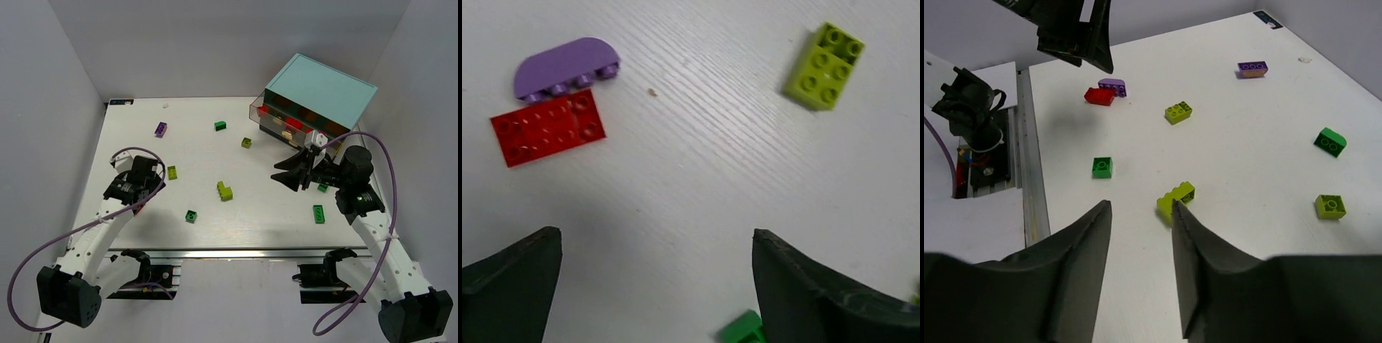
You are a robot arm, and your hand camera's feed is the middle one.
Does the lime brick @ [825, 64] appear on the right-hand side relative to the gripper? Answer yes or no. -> Yes
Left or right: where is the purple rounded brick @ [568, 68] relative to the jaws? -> Left
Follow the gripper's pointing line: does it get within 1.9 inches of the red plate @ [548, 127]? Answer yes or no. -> No
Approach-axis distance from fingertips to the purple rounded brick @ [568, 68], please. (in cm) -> 11.4 centimetres
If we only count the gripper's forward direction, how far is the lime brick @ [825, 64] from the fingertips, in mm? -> 142 millimetres
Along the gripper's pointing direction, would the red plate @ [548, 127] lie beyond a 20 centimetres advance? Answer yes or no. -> No
